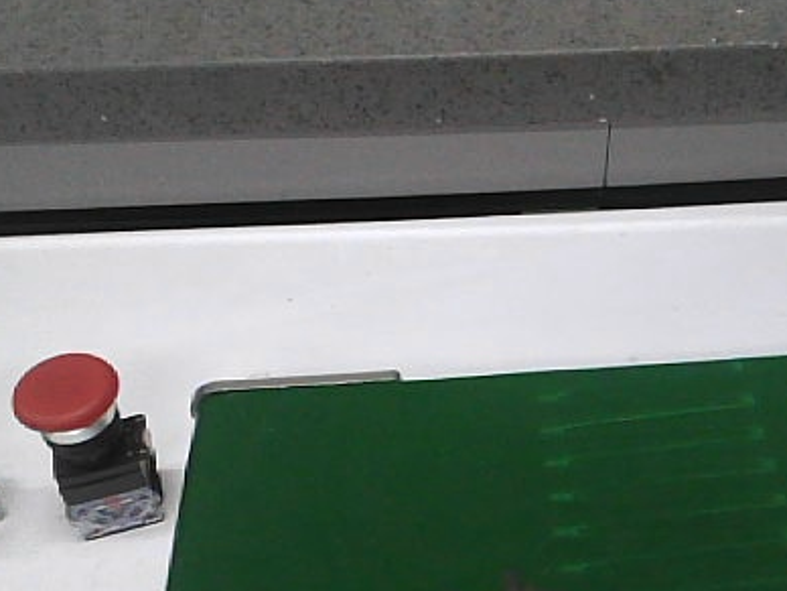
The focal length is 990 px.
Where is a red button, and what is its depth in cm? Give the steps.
Location: (67, 390)
Edge pixels: (15, 392), (116, 392)
Span in pixels = 116 - 15 = 101 px
Physical span ≈ 3.7 cm
Distance = focal length * physical span / span in pixels = 990 * 3.7 / 101 = 36.3 cm
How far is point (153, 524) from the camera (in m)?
0.42
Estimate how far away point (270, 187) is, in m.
0.54
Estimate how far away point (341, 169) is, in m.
0.53
